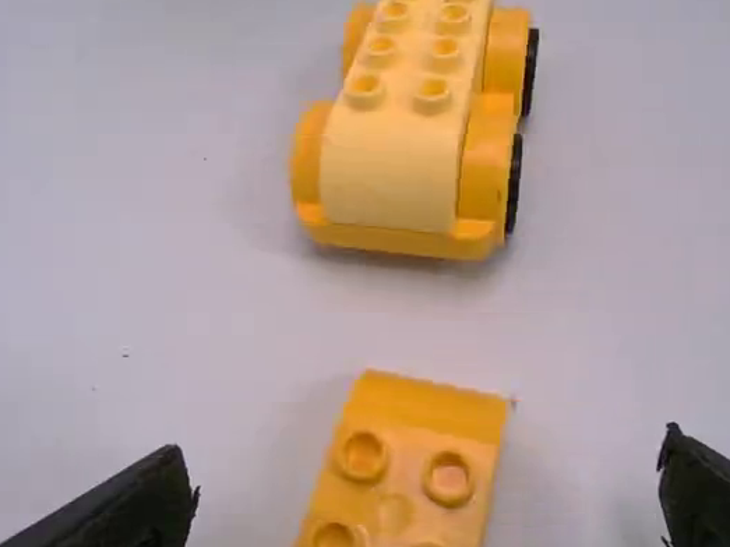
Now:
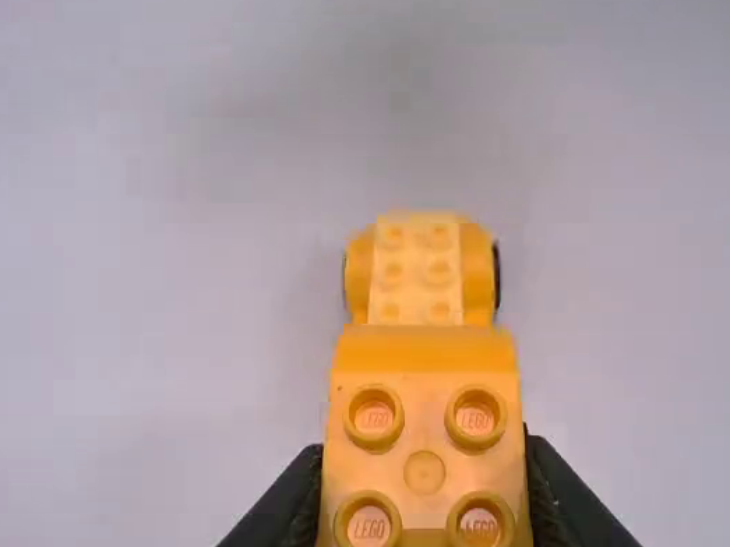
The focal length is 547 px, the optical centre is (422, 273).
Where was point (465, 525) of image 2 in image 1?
moved
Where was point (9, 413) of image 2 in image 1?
out of view
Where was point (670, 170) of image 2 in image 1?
out of view
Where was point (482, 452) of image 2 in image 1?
moved
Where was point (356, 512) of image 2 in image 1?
moved
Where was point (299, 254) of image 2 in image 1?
[311, 52]
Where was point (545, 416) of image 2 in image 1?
[568, 237]
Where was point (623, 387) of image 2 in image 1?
[676, 221]
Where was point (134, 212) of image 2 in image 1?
[146, 1]
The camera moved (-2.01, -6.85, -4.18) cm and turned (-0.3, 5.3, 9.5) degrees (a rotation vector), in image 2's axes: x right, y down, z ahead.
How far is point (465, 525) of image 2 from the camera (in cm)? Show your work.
Same point in image 1: it moved, so can't triangulate
Depth ≈ 7.8 cm
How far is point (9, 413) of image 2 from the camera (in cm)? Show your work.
Same point in image 1: out of view, so can't triangulate
Depth ≈ 21.4 cm
